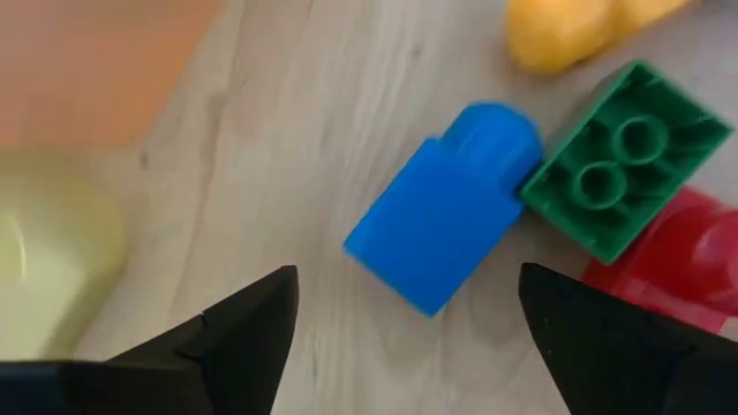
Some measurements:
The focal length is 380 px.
Were the red brick located at x=662, y=259 exchanged with an item placed at the very middle of the picture, in which direction, left or right, would the item be carried?
Answer: right
If this photo were flipped upside down, would the blue brick located at x=444, y=225 appear below the green brick located at x=618, y=161?
Answer: no
A speaker who always confuses left and right asks for 'the left one' of the green brick located at x=618, y=161 and the blue brick located at x=444, y=225 in this picture. Which do they actually want, the blue brick located at x=444, y=225 or the green brick located at x=618, y=161?
Answer: the green brick
If you nudge a selection box from the green brick located at x=618, y=161 to the blue brick located at x=444, y=225 on this image using arrow keys, do you press right or left?
Answer: left
